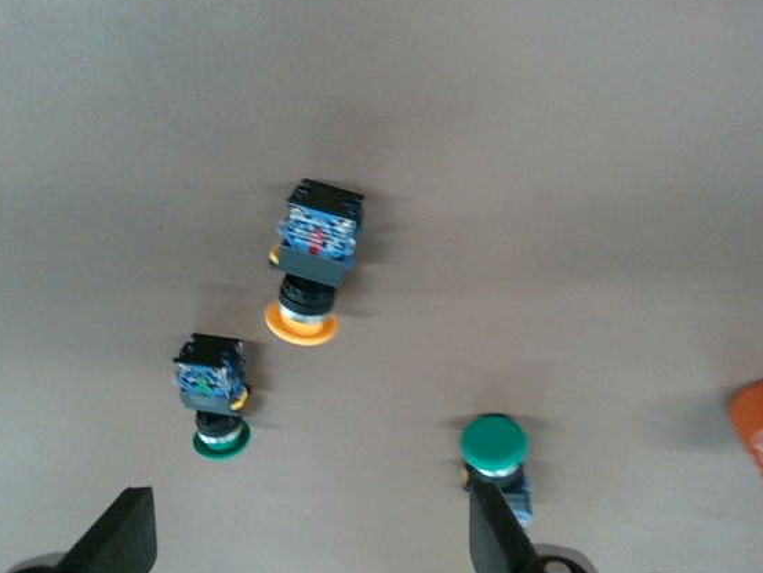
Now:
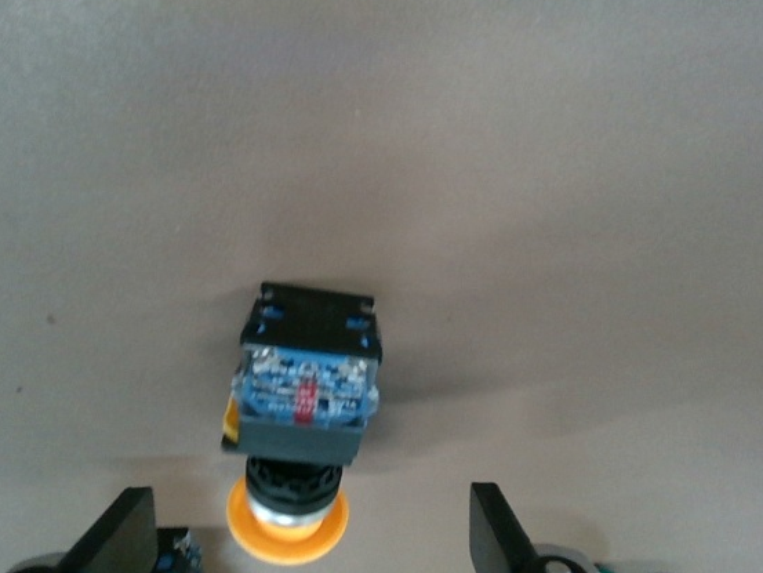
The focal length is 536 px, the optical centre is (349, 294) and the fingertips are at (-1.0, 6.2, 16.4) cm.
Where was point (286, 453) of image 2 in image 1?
[302, 272]
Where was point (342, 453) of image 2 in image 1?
[333, 277]
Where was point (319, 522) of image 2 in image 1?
[317, 324]
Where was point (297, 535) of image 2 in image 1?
[303, 329]
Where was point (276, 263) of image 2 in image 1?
[312, 169]
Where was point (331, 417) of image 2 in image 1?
[328, 252]
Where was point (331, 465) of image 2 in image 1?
[327, 286]
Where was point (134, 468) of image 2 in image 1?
[215, 291]
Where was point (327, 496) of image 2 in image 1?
[323, 307]
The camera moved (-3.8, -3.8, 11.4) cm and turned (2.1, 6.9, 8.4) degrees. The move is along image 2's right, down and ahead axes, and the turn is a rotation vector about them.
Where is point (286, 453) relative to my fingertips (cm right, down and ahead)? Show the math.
Match in image 1: (302, 272)
Lens distortion: small
Without the rotation = (302, 272) rotated by (-2.1, -6.9, -8.4) degrees = (235, 303)
Shift in y = 303 - 453 = -150 px
Pixels from centre = 303 - 294 = 9 px
Depth = (focal length * move down - pixels from centre * move ahead) / shift = (536 * (-3.8) - 9 * 11.4) / (-150) = (-2036.8 - 102.6) / (-150) = -2139.4 / (-150) = 14.3 cm
Right of the camera = (x - centre x) * depth / focal length = (286 - 349) * 14.3 / 536 = -1.7 cm
Down from the camera = (y - centre y) * depth / focal length = (453 - 294) * 14.3 / 536 = 4.2 cm
From the fingertips = (right, down, depth) - fingertips = (-1.7, 4.2, 14.3) - (-1.0, 6.2, 16.4) = (-0.7, -2.0, -2.1) cm
If I closed now, would that point be between the fingertips? no
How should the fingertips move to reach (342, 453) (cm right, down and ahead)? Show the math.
Match in image 1: (333, 277)
Lens distortion: small
Without the rotation = (333, 277) rotated by (-2.1, -6.9, -8.4) degrees = (267, 304)
Shift in y = 304 - 453 = -149 px
Pixels from centre = 304 - 294 = 10 px
Depth = (focal length * move down - pixels from centre * move ahead) / shift = (536 * (-3.8) - 10 * 11.4) / (-149) = (-2036.8 - 114) / (-149) = -2150.8 / (-149) = 14.4 cm
Right of the camera = (x - centre x) * depth / focal length = (342 - 349) * 14.4 / 536 = -0.2 cm
Down from the camera = (y - centre y) * depth / focal length = (453 - 294) * 14.4 / 536 = 4.3 cm
From the fingertips = (right, down, depth) - fingertips = (-0.2, 4.3, 14.4) - (-1.0, 6.2, 16.4) = (0.8, -1.9, -2.0) cm
If I closed now, would that point be between the fingertips? no
